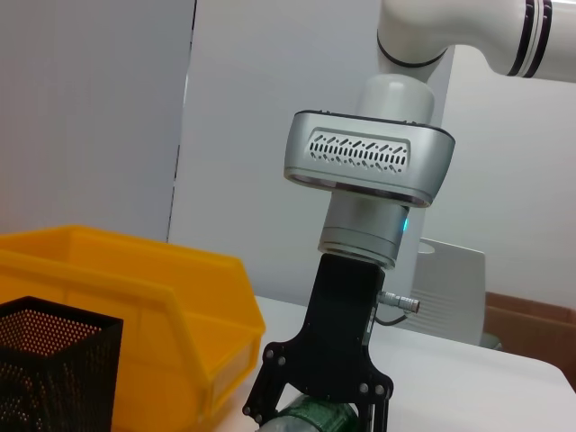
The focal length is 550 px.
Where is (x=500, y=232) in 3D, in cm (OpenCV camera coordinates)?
(98.6, 6.3, 249.0)

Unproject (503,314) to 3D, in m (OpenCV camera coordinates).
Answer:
(0.953, 0.414, 2.379)

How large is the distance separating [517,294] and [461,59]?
3.557 feet

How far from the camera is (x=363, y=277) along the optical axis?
380 mm

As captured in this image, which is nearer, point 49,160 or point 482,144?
point 49,160

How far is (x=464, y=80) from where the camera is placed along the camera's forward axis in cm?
240.9

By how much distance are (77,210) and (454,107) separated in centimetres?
208.0

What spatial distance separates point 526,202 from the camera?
2447mm

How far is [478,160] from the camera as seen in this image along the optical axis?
243.0cm

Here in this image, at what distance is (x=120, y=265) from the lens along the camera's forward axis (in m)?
0.542

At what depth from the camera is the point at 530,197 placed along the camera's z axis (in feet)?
8.004

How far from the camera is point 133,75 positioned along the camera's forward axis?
72.6 centimetres

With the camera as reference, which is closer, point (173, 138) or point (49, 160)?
point (49, 160)

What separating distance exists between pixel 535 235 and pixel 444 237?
396 mm

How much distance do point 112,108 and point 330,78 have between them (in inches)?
13.16

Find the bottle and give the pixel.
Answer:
(315,421)

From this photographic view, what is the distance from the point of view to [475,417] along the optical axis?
53.8cm

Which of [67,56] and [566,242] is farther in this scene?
[566,242]
